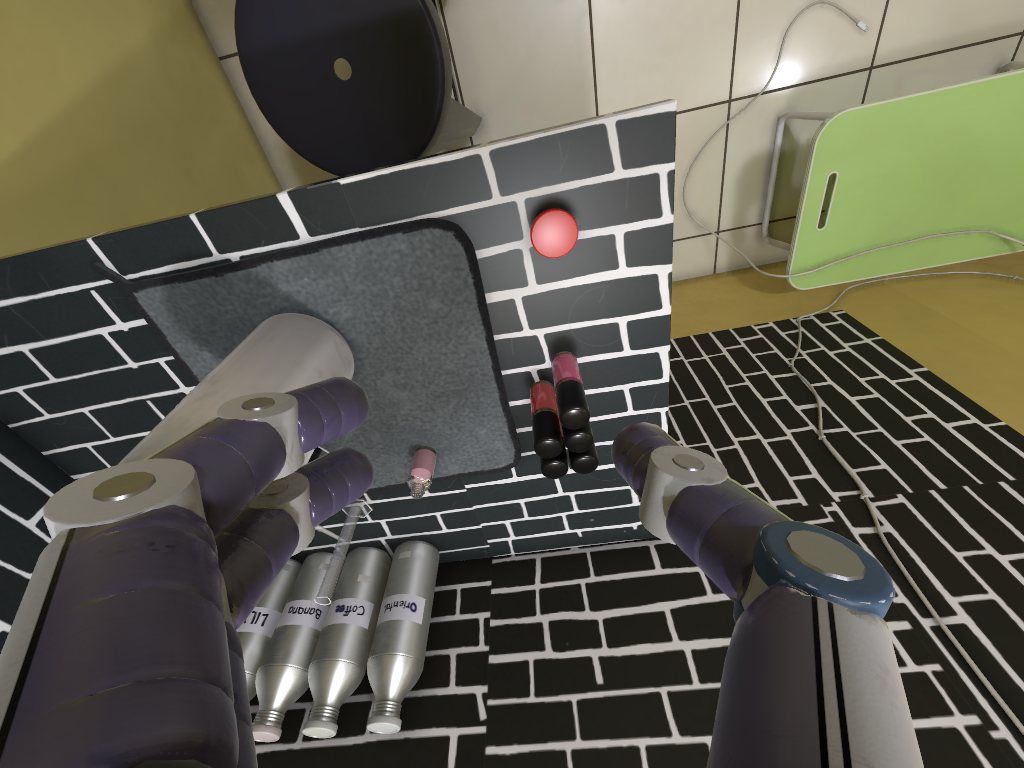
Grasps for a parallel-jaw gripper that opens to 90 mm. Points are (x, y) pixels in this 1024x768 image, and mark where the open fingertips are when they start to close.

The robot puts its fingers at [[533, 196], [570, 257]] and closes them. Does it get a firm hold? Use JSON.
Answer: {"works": true}

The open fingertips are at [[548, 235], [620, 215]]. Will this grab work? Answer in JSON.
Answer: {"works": false, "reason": "finger_hits_object"}

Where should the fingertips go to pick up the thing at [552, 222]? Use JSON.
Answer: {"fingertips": [[517, 240], [587, 214]]}

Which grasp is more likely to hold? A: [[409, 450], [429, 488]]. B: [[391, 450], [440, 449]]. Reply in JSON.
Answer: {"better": "A", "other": "misses"}

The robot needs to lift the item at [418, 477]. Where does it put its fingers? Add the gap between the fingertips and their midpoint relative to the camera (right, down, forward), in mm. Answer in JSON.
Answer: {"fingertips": [[403, 457], [437, 483]], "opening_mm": 54, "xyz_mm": [-101, 97, 461]}

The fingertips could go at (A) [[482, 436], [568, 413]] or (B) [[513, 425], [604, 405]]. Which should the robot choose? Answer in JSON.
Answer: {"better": "B", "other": "finger_hits_object"}

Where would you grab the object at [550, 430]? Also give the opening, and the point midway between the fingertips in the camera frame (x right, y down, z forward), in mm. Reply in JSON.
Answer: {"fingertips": [[521, 430], [600, 415]], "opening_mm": 74, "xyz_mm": [45, 36, 386]}

